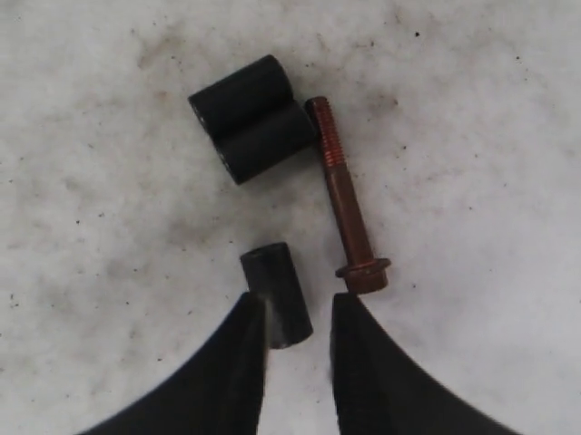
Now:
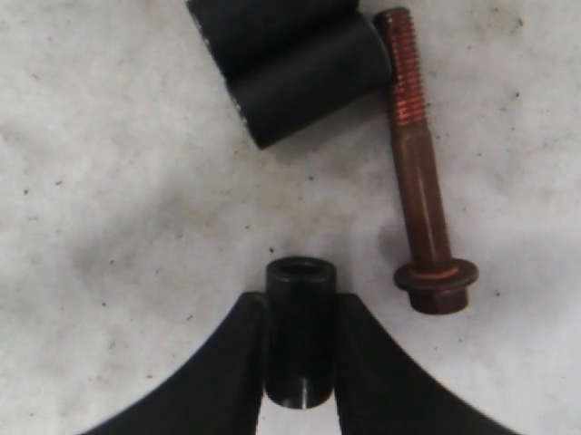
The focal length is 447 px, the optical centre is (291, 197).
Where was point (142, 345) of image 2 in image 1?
[154, 335]
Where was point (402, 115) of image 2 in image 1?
[329, 160]
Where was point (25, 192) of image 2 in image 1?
[77, 222]
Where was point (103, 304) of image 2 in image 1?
[127, 303]
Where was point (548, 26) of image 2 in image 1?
[418, 104]
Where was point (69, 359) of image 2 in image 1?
[100, 348]
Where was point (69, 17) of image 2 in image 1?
[114, 109]
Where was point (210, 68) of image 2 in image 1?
[203, 136]
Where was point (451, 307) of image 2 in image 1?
[375, 286]
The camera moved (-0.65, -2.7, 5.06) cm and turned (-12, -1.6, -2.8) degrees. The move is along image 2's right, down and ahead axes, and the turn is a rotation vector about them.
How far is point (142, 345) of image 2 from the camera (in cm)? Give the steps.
In image 1: (154, 335)
Lens distortion: small
With the camera's turn undone = (154, 335) rotated by (12, 1.6, 2.8) degrees = (169, 231)
Disparity in y = 231 − 345 = -114 px
Pixels from centre = 231 − 197 = 34 px
Depth = (focal length × move down − pixels from centre × move ahead) ÷ disparity = (447 × (-2.7) − 34 × 5.06) ÷ (-114) = (-1206.9 − 172.04) ÷ (-114) = -1378.94 ÷ (-114) = 12.1 cm
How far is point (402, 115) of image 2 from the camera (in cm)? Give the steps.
In image 1: (329, 160)
Lens distortion: small
With the camera's turn undone = (329, 160) rotated by (12, 1.6, 2.8) degrees = (348, 65)
Disparity in x = 348 − 402 = -54 px
Pixels from centre = 348 − 291 = 57 px
Depth = (focal length × move right − pixels from centre × move ahead) ÷ disparity = (447 × (-0.65) − 57 × 5.06) ÷ (-54) = (-290.55 − 288.42) ÷ (-54) = -578.97 ÷ (-54) = 10.7 cm
